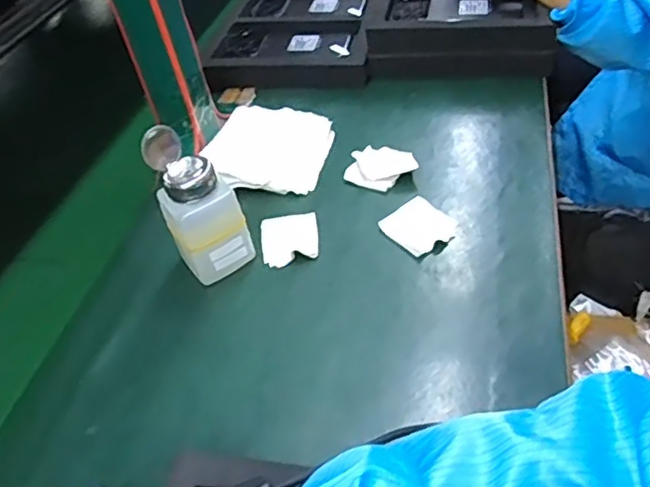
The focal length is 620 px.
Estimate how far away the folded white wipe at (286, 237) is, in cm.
55.0
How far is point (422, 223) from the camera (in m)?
0.545
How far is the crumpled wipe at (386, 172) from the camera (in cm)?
60.9
